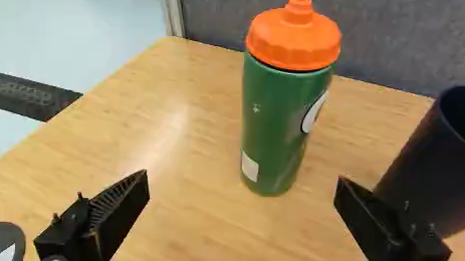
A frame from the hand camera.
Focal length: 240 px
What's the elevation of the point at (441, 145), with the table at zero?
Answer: It's 0.156 m up.
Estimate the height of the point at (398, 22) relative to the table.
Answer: Its height is 0.112 m.
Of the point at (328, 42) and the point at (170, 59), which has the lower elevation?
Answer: The point at (170, 59) is lower.
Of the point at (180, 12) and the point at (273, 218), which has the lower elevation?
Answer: It's the point at (273, 218).
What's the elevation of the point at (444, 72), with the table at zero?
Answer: It's 0.042 m up.
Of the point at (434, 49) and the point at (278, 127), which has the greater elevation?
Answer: It's the point at (278, 127).
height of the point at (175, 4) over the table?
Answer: Its height is 0.067 m.
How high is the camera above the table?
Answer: The camera is at 0.285 m.
